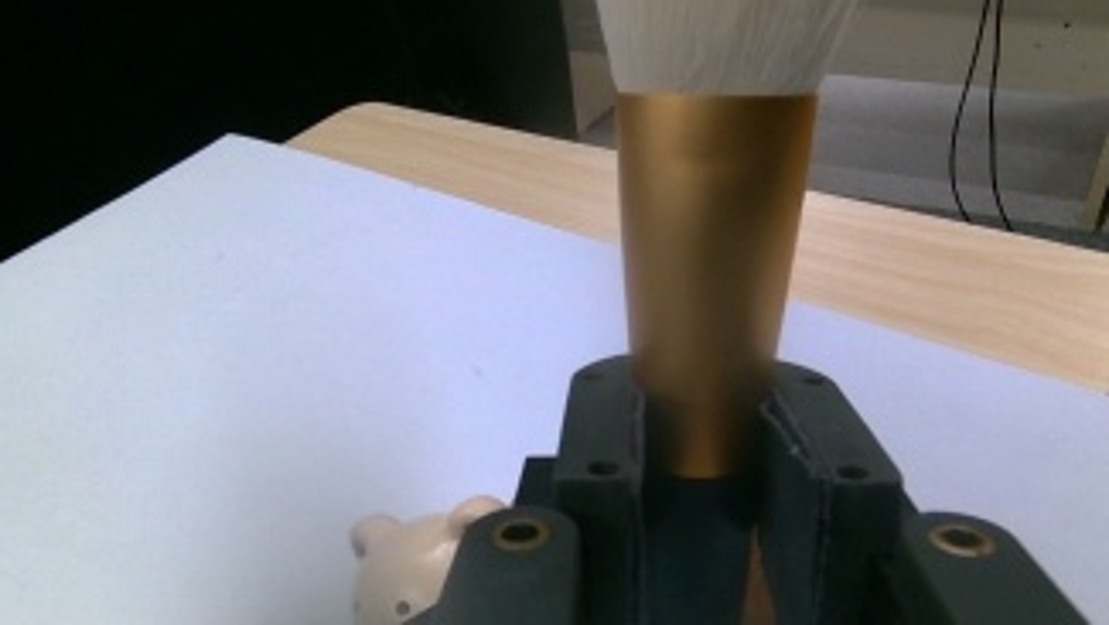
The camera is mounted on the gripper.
In this picture, how far from the camera is the gold ferrule? A rough figure will do. Tell me briefly.
Answer:
Around 74 mm.
Do you know how wide the gold ferrule is? A rough figure will do. Tell me briefly.
Answer:
Best guess: 18 mm.
